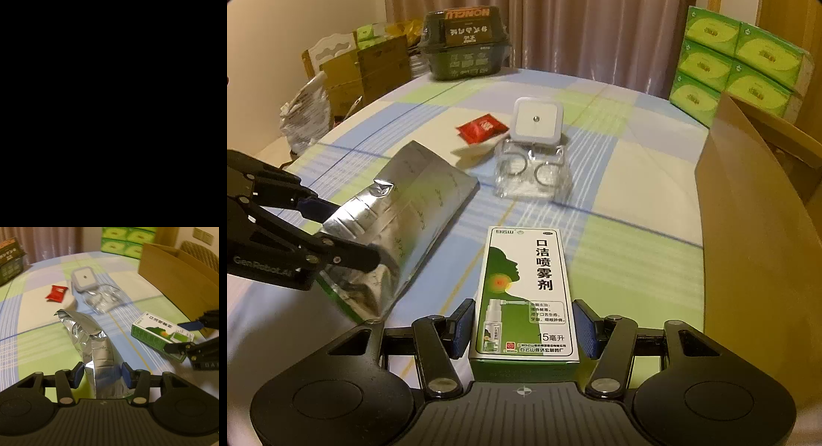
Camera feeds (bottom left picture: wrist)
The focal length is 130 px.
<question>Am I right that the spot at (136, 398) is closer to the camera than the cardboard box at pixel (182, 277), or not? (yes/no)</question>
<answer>yes</answer>
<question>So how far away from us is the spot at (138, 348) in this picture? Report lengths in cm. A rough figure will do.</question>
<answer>23</answer>
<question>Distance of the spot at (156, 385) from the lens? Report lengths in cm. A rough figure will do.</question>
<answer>10</answer>
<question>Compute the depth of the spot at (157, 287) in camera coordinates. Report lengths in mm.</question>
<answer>369</answer>
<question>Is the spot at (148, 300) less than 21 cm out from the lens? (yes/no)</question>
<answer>no</answer>
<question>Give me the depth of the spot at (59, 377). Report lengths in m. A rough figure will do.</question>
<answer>0.09</answer>
